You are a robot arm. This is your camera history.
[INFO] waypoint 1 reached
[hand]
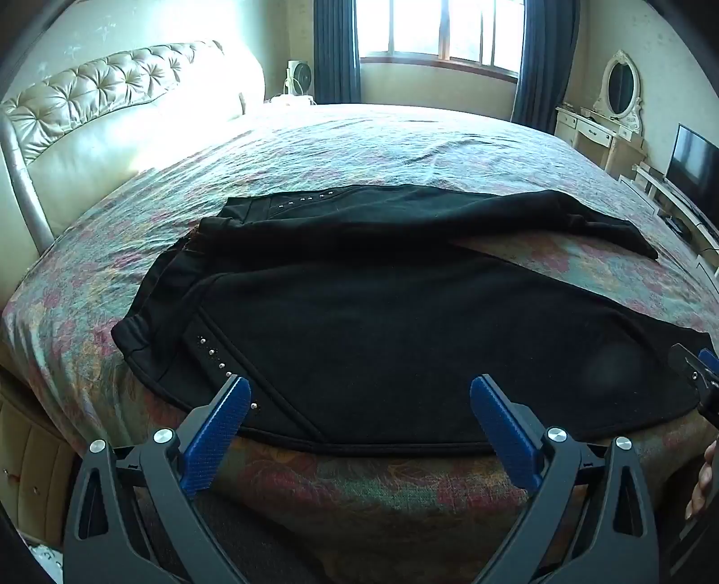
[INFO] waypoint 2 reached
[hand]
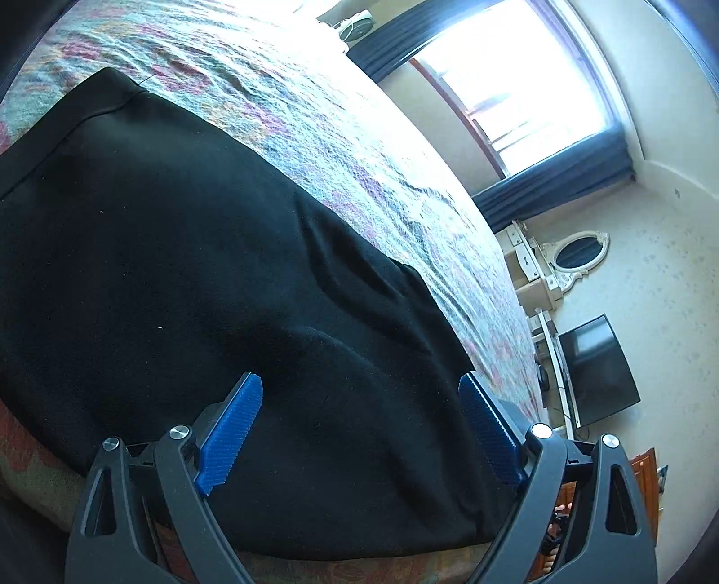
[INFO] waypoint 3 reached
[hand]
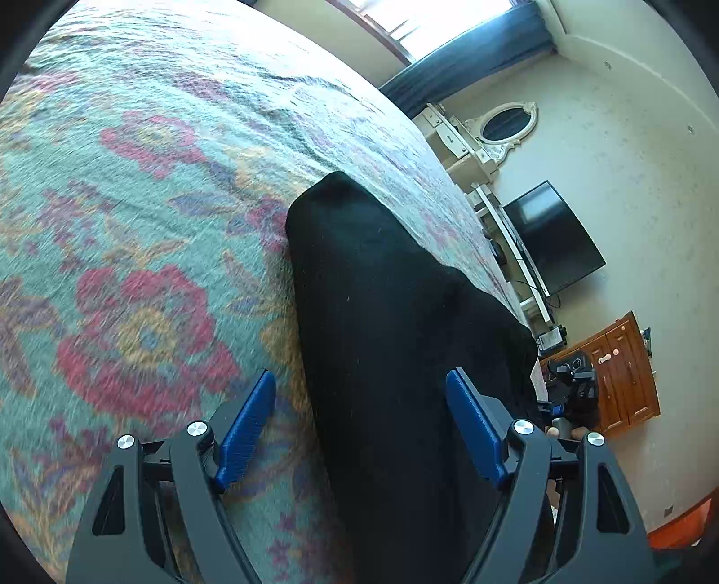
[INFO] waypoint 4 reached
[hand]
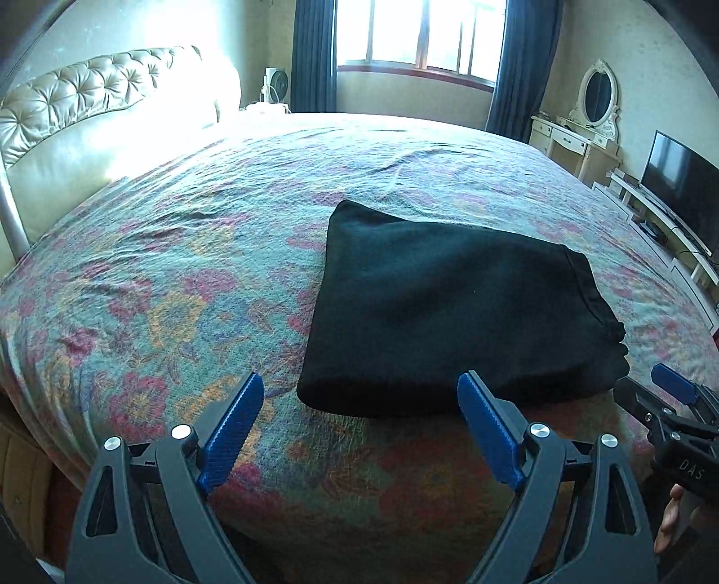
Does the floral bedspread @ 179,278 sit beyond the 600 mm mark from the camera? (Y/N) N
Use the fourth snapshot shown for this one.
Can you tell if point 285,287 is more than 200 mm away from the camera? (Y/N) Y
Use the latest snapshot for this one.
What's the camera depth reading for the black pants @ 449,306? 234 mm
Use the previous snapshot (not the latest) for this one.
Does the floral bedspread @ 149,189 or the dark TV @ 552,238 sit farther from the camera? The dark TV
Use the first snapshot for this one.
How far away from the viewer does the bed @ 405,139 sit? 584 mm
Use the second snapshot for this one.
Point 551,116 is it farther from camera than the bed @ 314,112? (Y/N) Y
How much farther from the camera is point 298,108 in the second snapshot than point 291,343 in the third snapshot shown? 190 mm
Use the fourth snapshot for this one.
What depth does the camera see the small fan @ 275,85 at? 1837 mm
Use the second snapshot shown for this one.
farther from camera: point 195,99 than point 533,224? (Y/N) N
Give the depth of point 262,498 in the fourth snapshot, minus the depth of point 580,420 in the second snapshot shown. -1032 mm
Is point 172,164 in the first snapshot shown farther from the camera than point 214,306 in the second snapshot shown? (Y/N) Y
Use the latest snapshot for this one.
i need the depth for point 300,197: 419 mm
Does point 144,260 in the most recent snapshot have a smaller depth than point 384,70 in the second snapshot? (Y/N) Y
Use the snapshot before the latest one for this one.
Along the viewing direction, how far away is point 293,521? 76 mm
